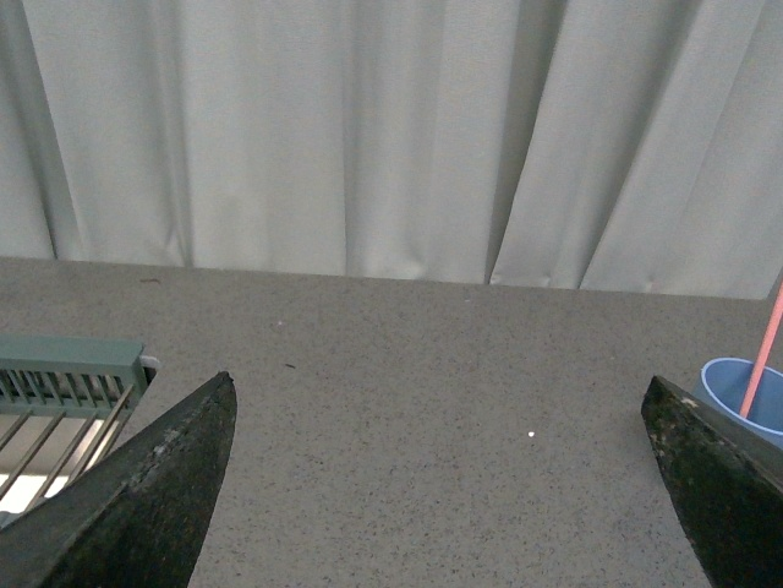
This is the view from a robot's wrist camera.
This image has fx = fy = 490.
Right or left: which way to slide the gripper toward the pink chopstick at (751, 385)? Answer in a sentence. For alignment with the pink chopstick at (751, 385), the direction of travel is right.
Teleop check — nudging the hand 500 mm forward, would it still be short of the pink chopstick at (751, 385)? No
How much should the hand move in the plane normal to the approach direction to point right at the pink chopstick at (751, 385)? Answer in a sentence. It's 274 mm to the right and 176 mm down in the gripper's frame.
